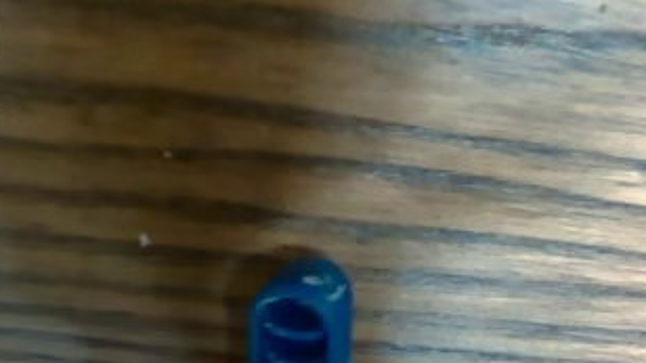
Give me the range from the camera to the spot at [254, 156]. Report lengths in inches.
3.0 inches
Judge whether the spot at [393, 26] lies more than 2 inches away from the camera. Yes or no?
Yes
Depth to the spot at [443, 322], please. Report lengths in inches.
3.3 inches
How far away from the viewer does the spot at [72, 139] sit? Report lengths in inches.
2.9 inches
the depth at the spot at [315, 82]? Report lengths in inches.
2.9 inches
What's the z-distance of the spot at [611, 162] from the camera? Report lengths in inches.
3.1 inches
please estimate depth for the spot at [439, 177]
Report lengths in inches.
3.1 inches
